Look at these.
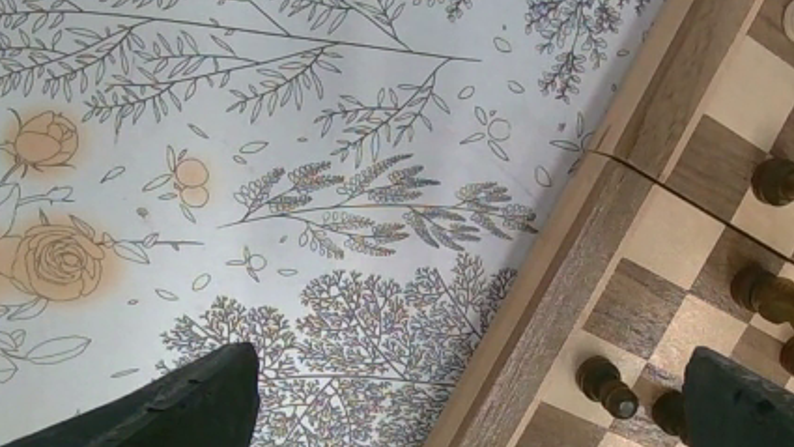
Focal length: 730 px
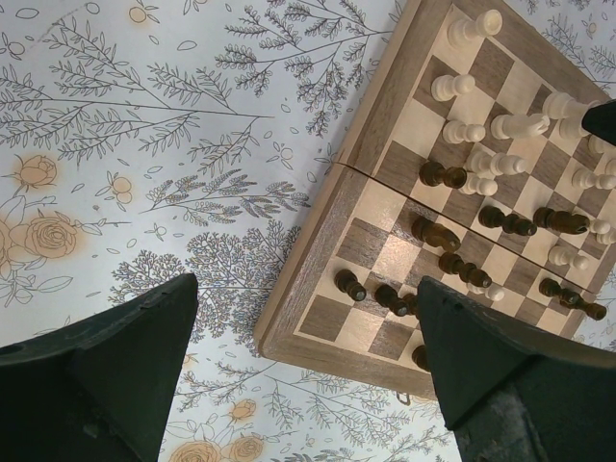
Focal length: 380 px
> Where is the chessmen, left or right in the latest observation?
right
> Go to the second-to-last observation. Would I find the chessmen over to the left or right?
right
